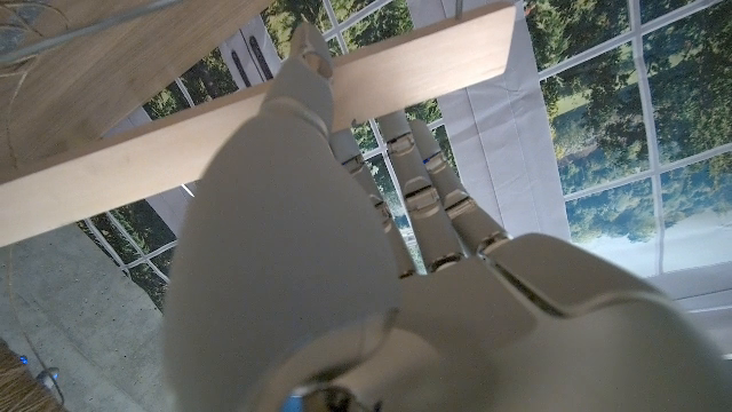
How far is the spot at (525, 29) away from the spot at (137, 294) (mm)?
1165
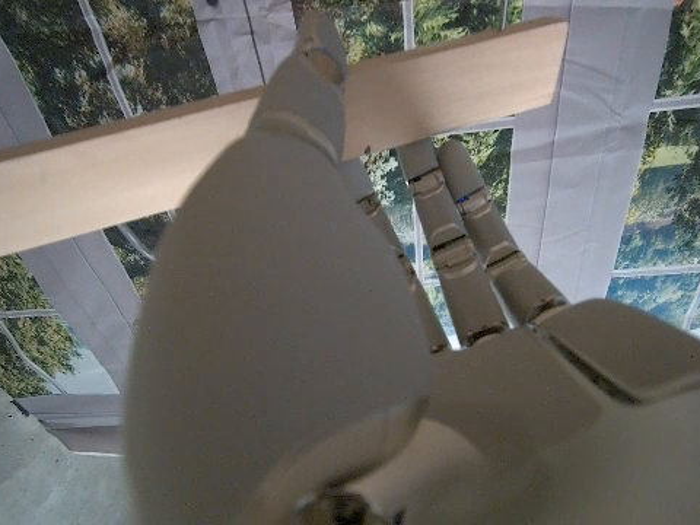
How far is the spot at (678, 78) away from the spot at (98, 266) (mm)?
796
